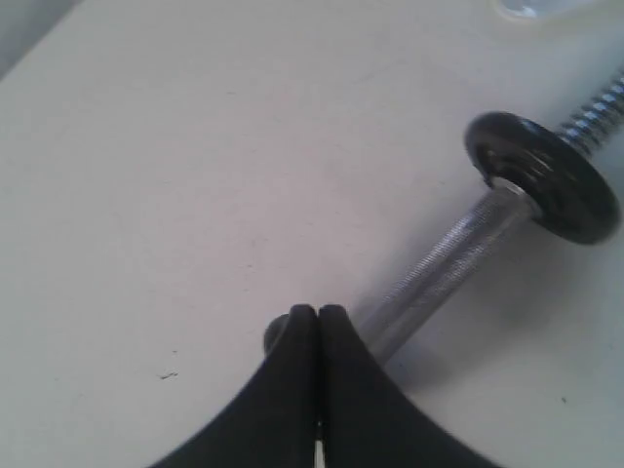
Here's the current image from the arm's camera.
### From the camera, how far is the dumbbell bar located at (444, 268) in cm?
24

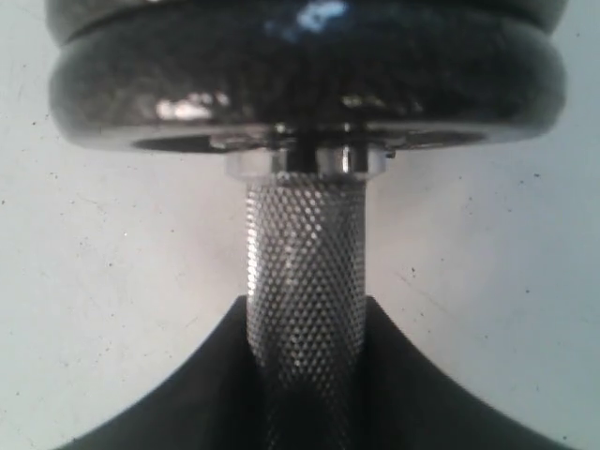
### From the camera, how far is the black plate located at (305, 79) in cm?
6

